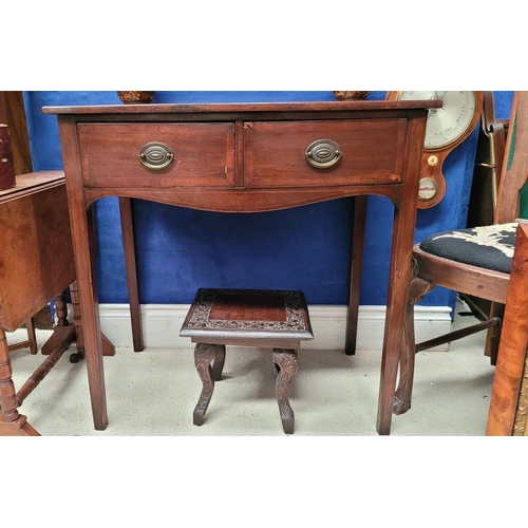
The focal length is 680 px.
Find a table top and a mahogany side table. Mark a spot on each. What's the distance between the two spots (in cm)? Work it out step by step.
Table top: pixel (245, 106), depth ≈ 143.7 cm
Mahogany side table: pixel (248, 183), depth ≈ 149.1 cm
Gap across the image ≈ 15.7 cm
Depth gap = 149.1 - 143.7 = 5.4 cm
Total distance = √(gap across the image² + depth gap²) = √(15.7² + 5.4²) = 16.6 cm
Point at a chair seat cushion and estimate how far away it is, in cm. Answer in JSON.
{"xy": [475, 246], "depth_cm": 157.0}
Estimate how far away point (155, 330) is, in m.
2.09
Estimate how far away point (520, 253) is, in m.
1.36
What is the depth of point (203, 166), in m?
1.49
